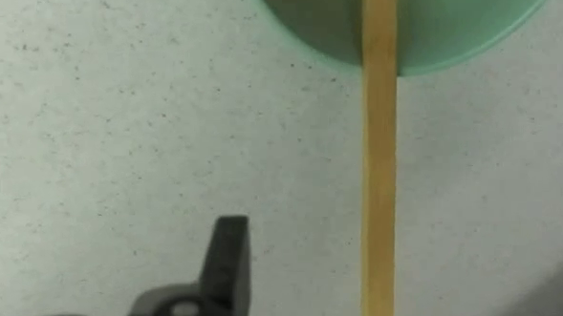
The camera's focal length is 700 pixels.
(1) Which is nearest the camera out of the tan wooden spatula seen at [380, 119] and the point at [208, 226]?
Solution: The tan wooden spatula seen at [380, 119].
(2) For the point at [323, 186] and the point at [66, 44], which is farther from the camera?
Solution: The point at [323, 186].
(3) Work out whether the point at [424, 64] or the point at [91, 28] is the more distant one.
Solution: The point at [91, 28].
